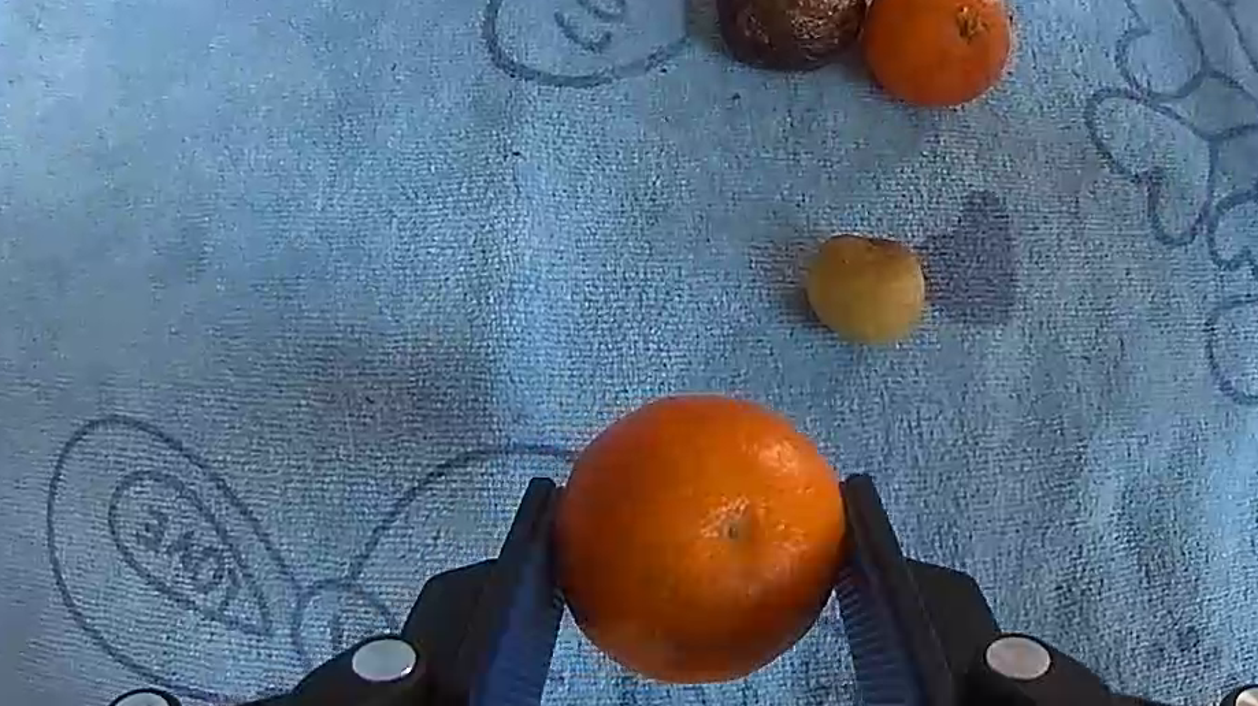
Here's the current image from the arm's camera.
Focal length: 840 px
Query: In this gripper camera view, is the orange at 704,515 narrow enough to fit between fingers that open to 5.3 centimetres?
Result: Yes.
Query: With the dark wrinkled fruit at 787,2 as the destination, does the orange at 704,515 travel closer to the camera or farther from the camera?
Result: Farther.
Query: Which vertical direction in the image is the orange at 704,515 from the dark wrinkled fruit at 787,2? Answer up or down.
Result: Down.
